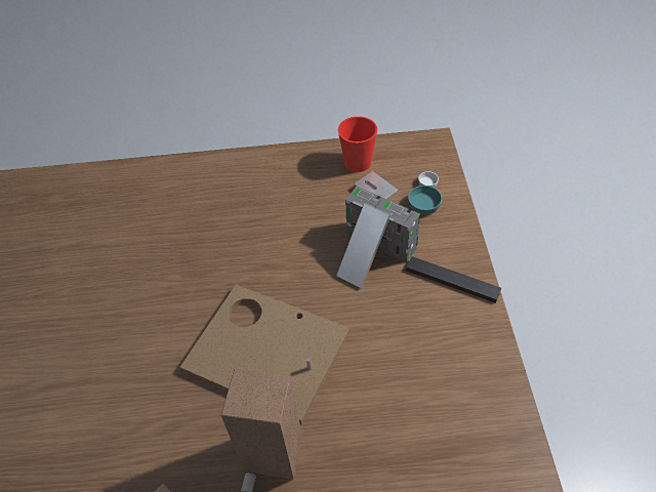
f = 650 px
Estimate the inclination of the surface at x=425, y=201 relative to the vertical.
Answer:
~90 deg
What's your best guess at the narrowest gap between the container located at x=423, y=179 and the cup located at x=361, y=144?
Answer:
~9.3 centimetres
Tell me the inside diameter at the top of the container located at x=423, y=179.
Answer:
~3.3 centimetres
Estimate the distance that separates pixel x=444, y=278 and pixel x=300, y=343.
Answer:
~25.1 centimetres
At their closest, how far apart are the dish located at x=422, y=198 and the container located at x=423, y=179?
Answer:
~0.6 centimetres
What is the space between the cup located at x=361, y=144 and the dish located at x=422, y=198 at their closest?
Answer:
~10.1 centimetres
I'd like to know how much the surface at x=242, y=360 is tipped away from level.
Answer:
~0 deg
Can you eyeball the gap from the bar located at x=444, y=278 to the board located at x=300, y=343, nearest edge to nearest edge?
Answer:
~14.6 centimetres
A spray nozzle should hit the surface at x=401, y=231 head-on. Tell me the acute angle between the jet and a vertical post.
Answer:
~89 deg
